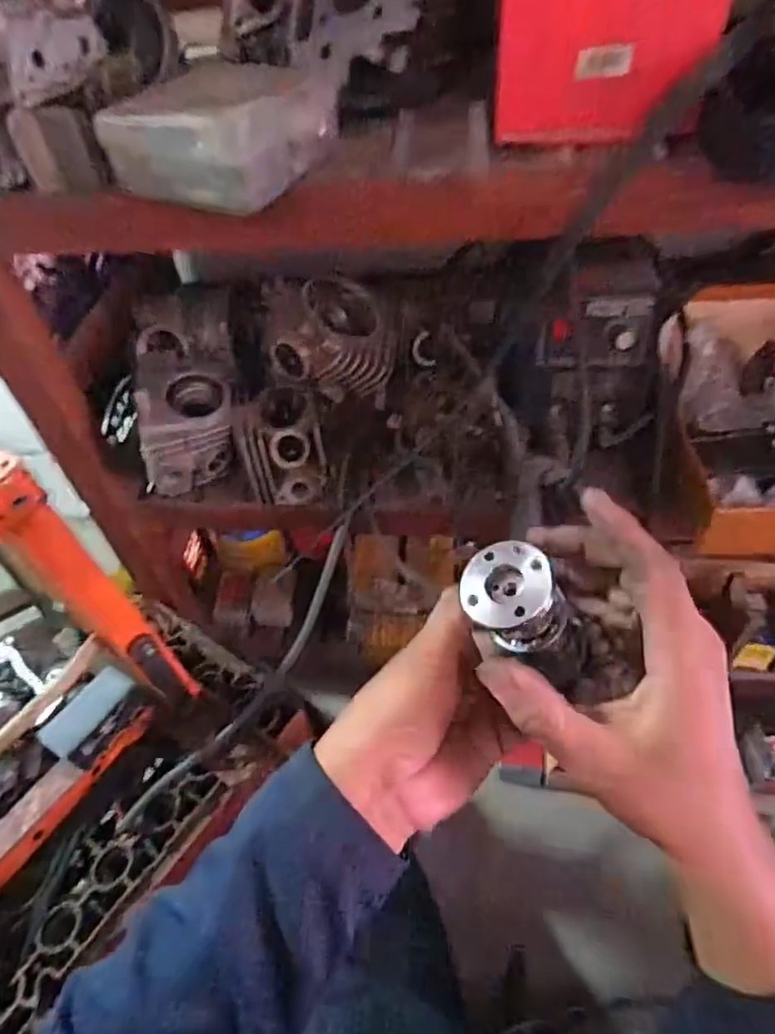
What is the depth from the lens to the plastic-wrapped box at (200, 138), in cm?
43.5
